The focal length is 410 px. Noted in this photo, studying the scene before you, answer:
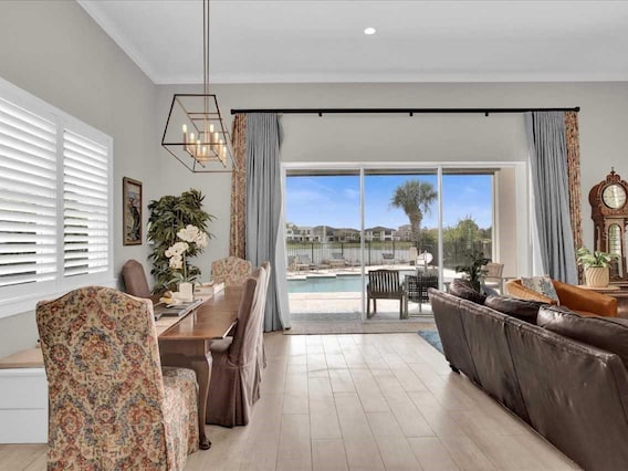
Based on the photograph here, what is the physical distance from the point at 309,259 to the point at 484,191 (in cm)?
276

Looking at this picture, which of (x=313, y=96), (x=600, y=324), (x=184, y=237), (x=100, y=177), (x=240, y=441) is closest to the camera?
(x=600, y=324)

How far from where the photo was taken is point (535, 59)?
5408mm

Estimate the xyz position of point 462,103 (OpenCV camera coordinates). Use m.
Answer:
(2.10, -1.87, 5.95)

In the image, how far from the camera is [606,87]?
6030mm

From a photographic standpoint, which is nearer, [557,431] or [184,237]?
[557,431]

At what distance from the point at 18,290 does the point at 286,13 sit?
3.43m

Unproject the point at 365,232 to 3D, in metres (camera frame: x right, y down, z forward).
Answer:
(0.75, -0.04, 6.09)

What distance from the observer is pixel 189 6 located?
156 inches

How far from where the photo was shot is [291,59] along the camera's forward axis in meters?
5.23

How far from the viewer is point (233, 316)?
2.83m

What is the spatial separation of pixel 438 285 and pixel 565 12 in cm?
356

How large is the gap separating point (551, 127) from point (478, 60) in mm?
1520

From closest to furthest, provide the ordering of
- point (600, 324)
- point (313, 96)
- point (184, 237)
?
point (600, 324), point (184, 237), point (313, 96)

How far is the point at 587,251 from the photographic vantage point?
18.3 ft

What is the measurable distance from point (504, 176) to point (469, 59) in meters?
1.79

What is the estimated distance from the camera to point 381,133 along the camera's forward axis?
5.92 metres

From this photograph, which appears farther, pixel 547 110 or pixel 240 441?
pixel 547 110

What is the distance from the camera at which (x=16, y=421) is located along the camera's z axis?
255 centimetres

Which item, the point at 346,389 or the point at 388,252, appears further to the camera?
the point at 388,252

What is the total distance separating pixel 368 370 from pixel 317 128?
3422mm

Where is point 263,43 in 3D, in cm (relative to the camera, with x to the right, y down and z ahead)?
(-59, -222, 478)

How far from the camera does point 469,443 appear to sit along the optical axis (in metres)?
2.56
